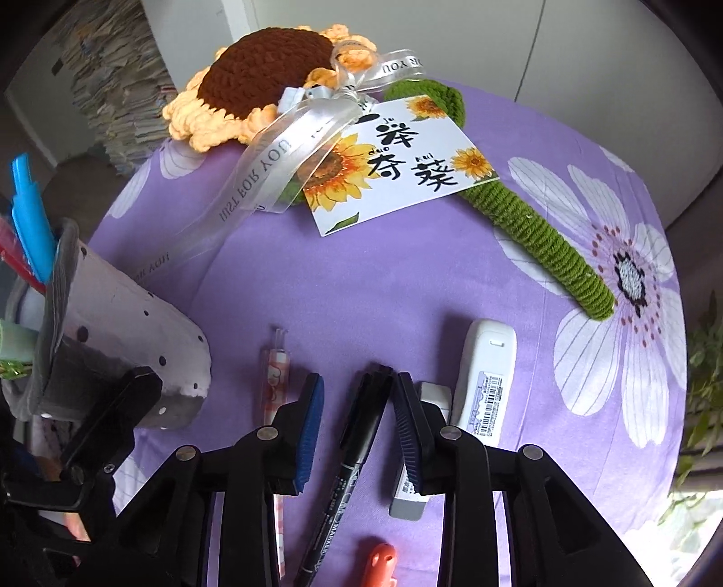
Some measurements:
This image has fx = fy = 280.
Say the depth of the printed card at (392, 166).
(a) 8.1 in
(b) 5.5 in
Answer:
(b) 5.5 in
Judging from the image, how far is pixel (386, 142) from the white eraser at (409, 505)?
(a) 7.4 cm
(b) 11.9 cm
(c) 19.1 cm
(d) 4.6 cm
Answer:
(c) 19.1 cm
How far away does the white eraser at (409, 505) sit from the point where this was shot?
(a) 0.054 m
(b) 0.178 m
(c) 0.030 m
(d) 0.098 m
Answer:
(d) 0.098 m
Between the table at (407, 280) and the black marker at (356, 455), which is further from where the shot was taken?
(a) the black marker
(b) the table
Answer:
(b) the table
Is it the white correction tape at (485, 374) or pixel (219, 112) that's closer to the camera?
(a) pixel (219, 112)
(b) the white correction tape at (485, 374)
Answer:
(b) the white correction tape at (485, 374)
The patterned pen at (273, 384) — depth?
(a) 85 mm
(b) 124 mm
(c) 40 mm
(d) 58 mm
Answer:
(b) 124 mm
